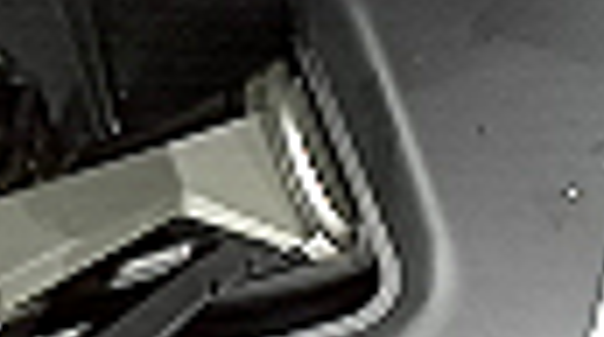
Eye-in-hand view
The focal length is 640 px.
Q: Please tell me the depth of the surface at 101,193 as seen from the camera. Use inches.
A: approximately 8.7 inches
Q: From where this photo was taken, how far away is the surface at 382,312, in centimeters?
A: approximately 39.5 centimeters
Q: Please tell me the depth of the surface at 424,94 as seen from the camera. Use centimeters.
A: approximately 39.7 centimeters
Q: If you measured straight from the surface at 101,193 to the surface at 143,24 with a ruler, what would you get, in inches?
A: approximately 10.9 inches
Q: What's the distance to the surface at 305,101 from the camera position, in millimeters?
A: approximately 369 millimeters
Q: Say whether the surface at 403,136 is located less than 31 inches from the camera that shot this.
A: yep
